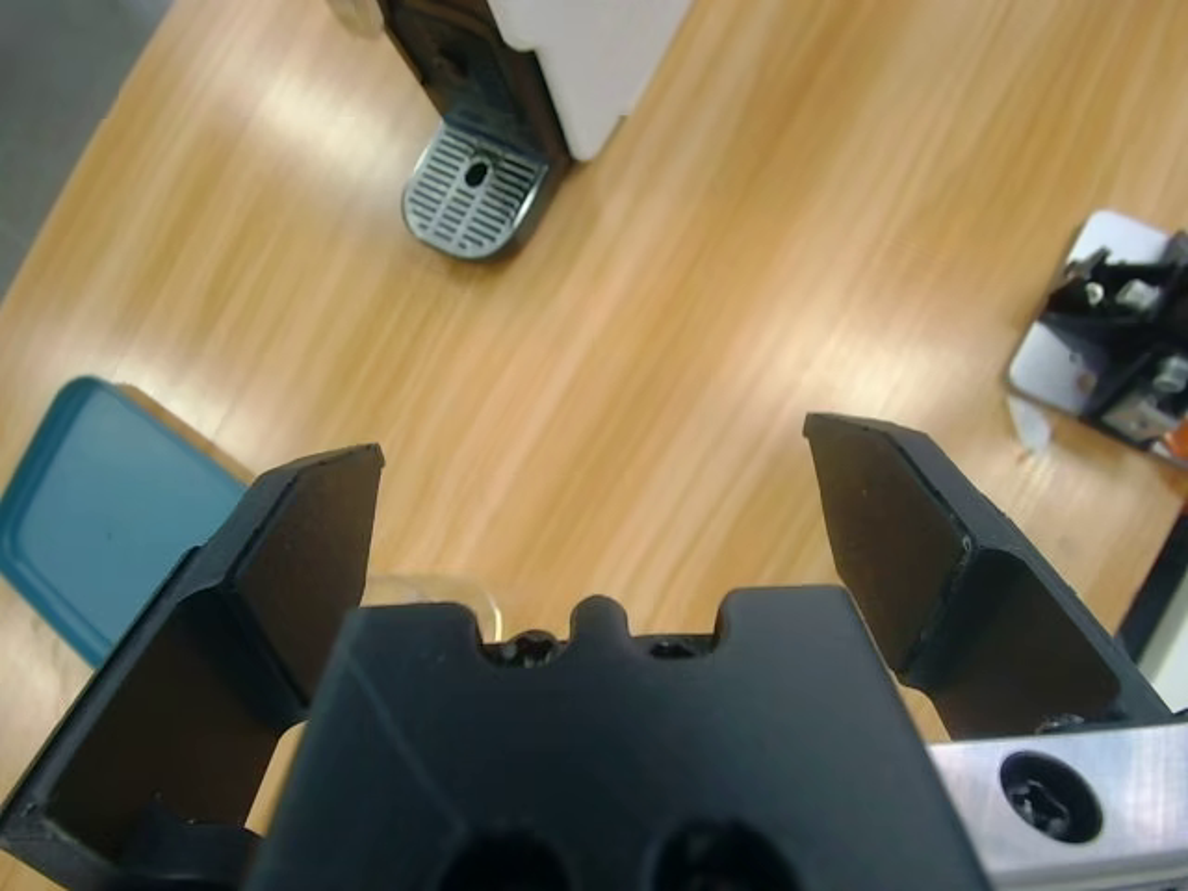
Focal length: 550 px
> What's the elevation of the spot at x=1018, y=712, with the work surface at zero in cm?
24.2
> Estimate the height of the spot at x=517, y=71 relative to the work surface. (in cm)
9.0
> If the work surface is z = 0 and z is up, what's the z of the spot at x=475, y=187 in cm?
2.4
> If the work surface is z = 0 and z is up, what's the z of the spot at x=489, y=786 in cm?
28.3
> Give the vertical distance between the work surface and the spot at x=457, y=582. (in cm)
0.0
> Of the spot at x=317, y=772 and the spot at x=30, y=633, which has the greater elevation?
spot at x=317, y=772
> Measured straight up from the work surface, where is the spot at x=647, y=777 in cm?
28.0
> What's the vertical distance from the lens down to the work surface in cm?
32.5
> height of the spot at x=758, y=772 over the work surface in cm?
27.9
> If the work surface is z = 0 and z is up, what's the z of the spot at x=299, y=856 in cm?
28.8
